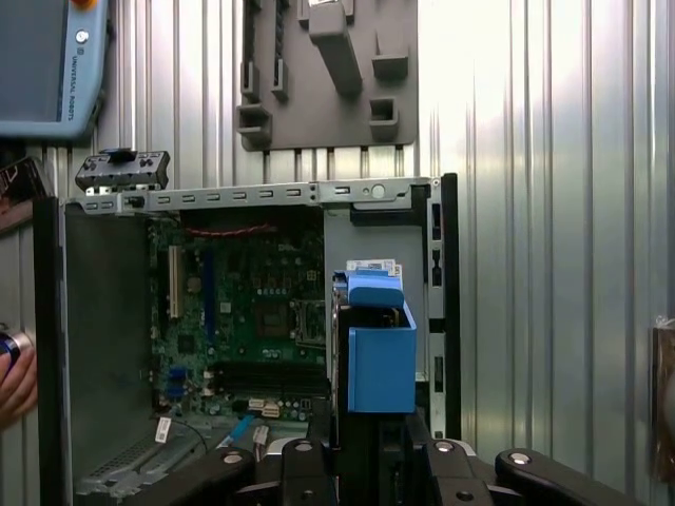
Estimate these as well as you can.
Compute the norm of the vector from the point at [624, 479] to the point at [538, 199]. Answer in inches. I'd say 12.1 inches.
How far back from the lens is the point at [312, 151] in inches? 19.4 inches, roughly.
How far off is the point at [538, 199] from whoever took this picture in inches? Around 17.6 inches.
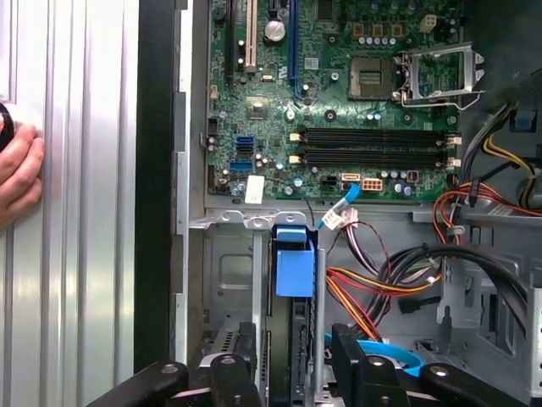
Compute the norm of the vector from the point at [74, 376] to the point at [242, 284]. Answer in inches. I'd say 8.1 inches.
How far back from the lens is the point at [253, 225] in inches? 7.4 inches, roughly.
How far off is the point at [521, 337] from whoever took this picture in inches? Around 9.2 inches.
